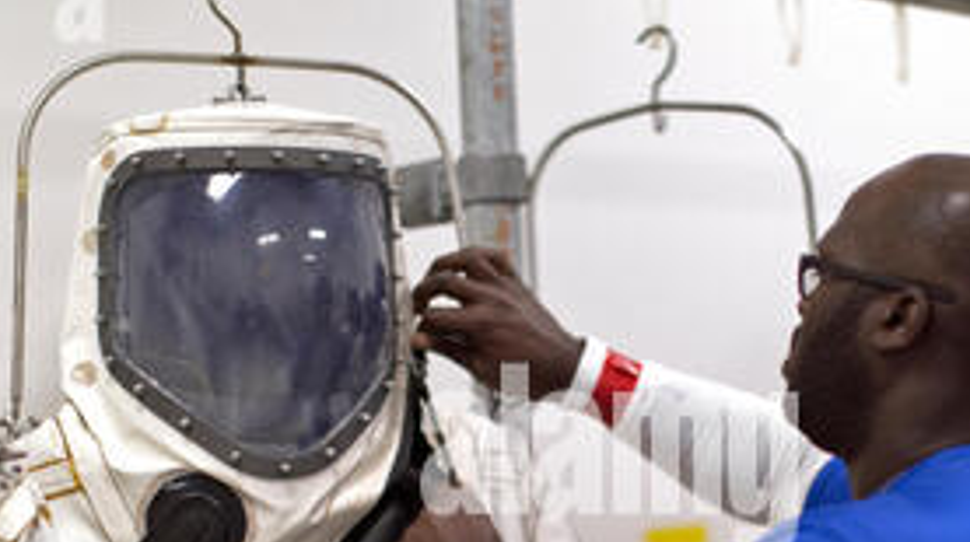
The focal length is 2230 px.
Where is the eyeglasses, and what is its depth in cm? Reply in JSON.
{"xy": [863, 277], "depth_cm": 184.1}
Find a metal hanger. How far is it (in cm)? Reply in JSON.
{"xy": [236, 92], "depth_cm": 212.5}
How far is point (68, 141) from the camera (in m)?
2.342
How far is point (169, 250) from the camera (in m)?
2.031
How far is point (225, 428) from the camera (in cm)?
202.5
